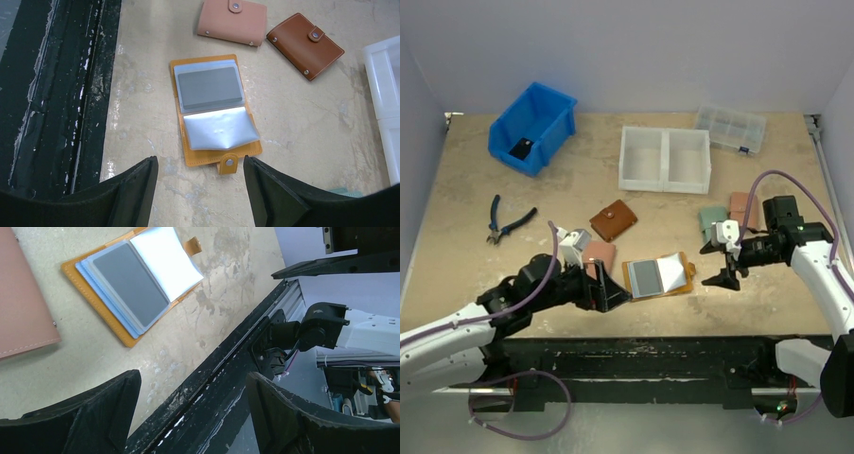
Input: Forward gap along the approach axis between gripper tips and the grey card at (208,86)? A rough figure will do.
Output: 16 centimetres
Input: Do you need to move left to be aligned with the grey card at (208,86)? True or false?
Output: False
